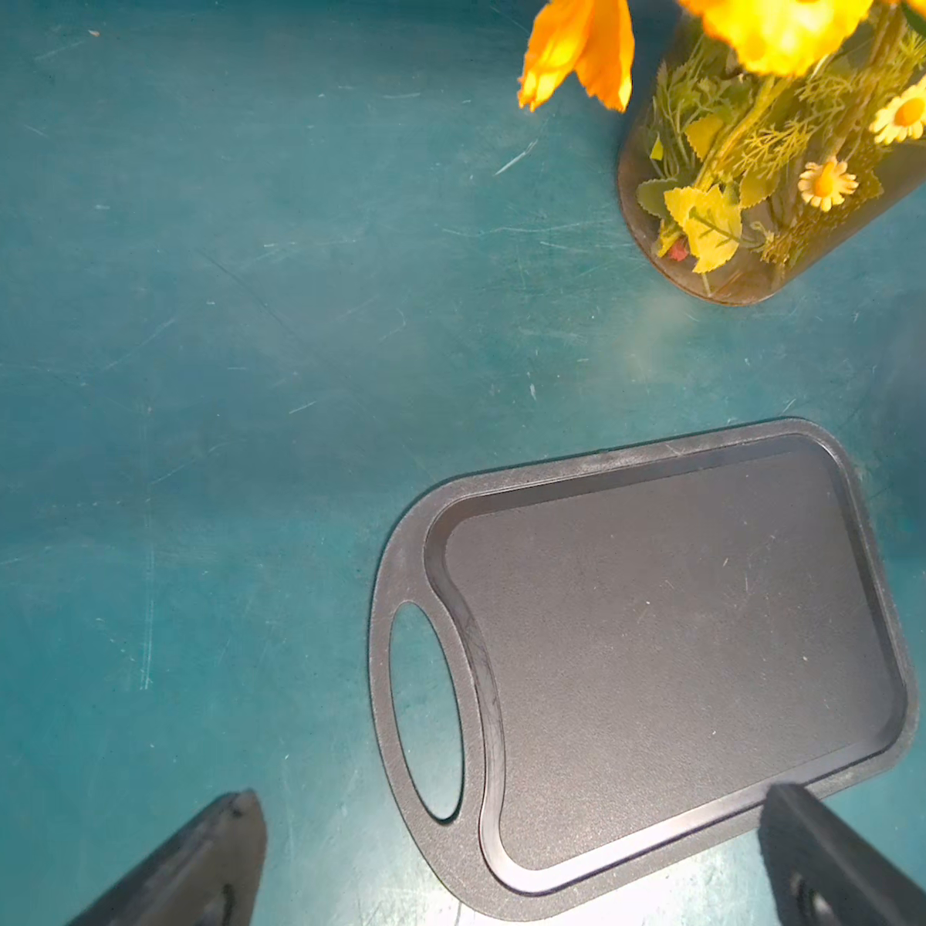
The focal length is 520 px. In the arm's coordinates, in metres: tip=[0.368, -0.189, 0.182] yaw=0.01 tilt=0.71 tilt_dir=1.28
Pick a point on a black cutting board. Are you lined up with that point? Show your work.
Black cutting board: pixel (650, 593)
Spot straight below the gripper: (434, 665)
Offset right in the image ≈ 0.117 m
Offset up in the image ≈ 0.032 m
Image right, in the arm's axes = (cos(yaw), sin(yaw)) = (cos(0.01), sin(0.01)) = (1.000, 0.010)
Image up, in the arm's axes = (-sin(yaw), cos(yaw)) = (-0.010, 1.000)
Move = offset right × image right + offset up × image up = 0.117 × (1.000, 0.010) + 0.032 × (-0.010, 1.000) = (0.117, 0.033) m
New position = tip + move = (0.368, -0.189) + (0.117, 0.033) = (0.485, -0.156) m
Distance to move = √(0.117² + 0.033²) = 0.122 m
Lined up (within 0.02 m)? 0.122 ≥ 0.02, so no
